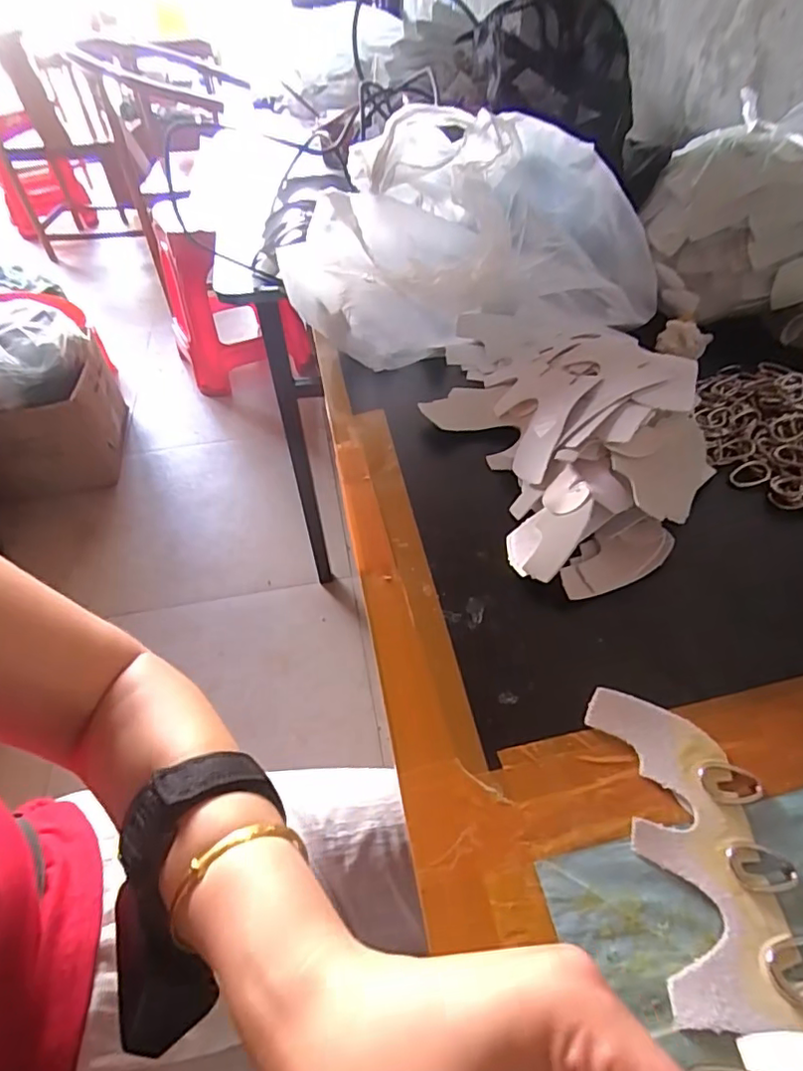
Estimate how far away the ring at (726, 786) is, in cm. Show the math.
Opposite edges: (701, 784), (760, 784)
Actual size ≈ 2.8 cm
Size in the image = 760 − 701 = 59 px
Focal length ≈ 560 px
Depth = focal length × actual size ÷ size in the image = 560 × 2.8 ÷ 59 = 26.6 cm
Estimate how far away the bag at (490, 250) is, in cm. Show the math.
Opposite edges: (276, 253), (651, 253)
Actual size ≈ 32.3 cm
Size in the image = 651 − 276 = 375 px
Depth = focal length × actual size ÷ size in the image = 560 × 32.3 ÷ 375 = 48.2 cm
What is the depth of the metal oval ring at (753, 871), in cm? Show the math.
Opposite edges: (725, 851), (795, 887)
Actual size ≈ 3.4 cm
Size in the image = √((795 − 725)² + (887 − 851)²) = 79 px
Depth = focal length × actual size ÷ size in the image = 560 × 3.4 ÷ 79 = 24.1 cm
